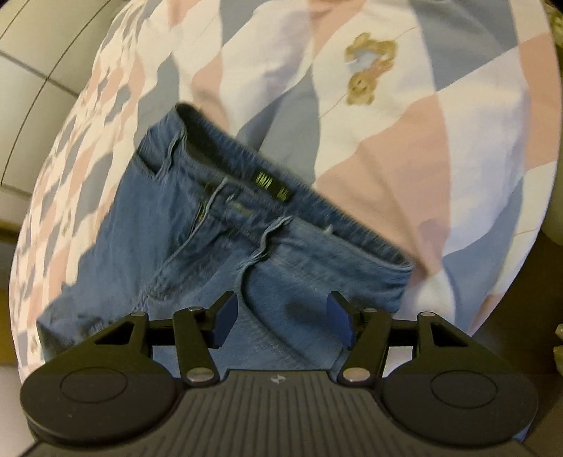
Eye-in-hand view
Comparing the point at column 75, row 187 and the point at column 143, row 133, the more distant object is the point at column 75, row 187.
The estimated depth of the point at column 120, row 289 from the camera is 240 millimeters.
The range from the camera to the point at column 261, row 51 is 233 millimeters.
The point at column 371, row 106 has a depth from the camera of 178 millimeters.
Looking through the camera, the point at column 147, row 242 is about 239 millimeters away.
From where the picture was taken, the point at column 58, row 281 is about 417 millimeters away.
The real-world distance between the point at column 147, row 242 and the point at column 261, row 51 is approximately 237 millimeters.
